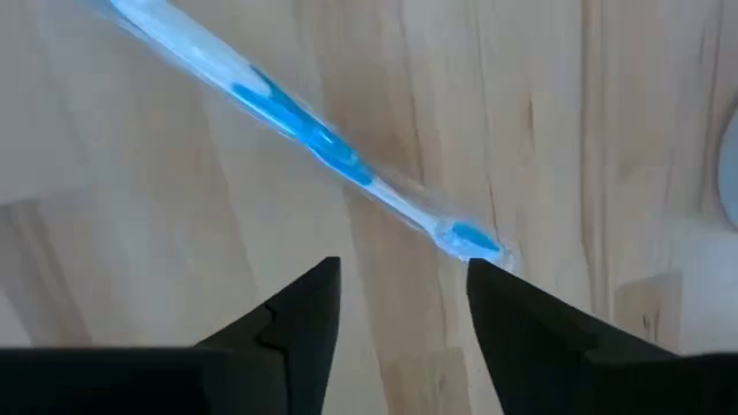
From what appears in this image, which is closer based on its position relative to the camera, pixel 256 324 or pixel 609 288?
pixel 256 324

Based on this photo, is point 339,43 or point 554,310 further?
point 339,43

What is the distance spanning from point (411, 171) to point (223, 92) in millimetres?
79

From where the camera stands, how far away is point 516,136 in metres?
0.163

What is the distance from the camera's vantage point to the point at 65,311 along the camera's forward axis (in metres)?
0.145

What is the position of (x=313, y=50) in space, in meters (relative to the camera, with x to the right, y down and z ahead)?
(-0.021, -0.059, 0.139)

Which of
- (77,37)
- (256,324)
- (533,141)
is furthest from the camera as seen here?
(533,141)

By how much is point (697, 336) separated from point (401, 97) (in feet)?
0.733

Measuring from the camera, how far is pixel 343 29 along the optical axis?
13.9cm

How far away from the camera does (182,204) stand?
0.144m

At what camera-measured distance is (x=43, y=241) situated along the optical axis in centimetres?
13.7

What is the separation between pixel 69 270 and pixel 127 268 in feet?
0.066

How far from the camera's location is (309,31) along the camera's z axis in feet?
0.451

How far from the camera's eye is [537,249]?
0.590ft

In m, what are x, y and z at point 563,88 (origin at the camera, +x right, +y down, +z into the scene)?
(0.085, -0.052, 0.162)

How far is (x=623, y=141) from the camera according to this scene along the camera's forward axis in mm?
174

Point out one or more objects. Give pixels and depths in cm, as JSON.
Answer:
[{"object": "blue toothbrush", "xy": [311, 137], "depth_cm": 13.9}]

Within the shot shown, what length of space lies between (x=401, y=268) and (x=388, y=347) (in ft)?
0.133
